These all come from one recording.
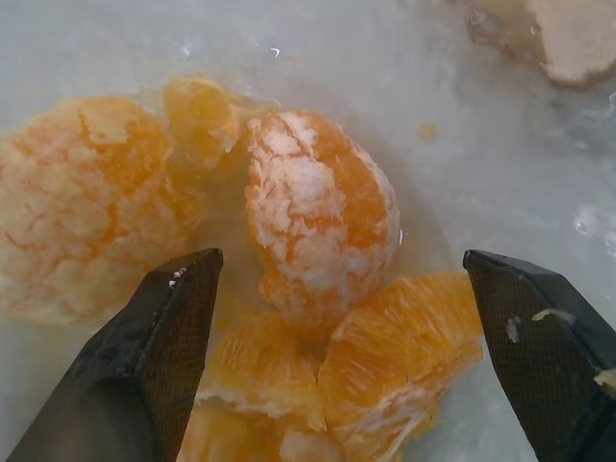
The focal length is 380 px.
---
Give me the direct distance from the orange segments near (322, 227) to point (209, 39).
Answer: 77 mm.
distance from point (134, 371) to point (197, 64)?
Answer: 98 mm.
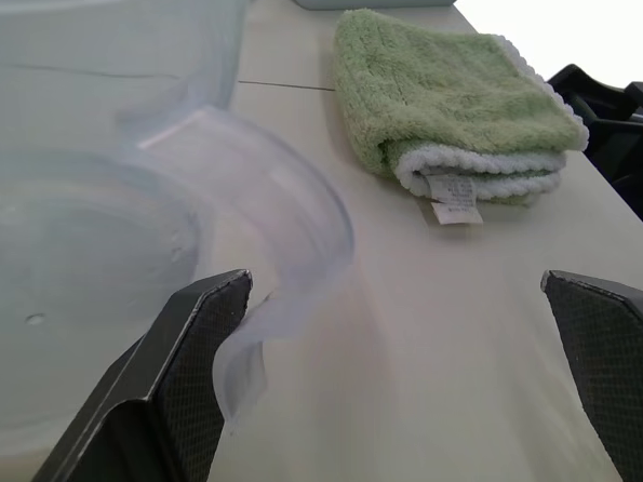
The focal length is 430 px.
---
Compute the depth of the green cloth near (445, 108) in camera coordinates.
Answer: 242 mm.
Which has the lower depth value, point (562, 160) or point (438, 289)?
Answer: Point (438, 289).
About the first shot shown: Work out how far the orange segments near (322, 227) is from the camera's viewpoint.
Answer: 88 mm.
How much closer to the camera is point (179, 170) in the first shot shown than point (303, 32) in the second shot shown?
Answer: 198 mm.
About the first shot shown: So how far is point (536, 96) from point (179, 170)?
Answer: 127 mm.
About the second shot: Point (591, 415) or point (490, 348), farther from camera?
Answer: Point (490, 348).
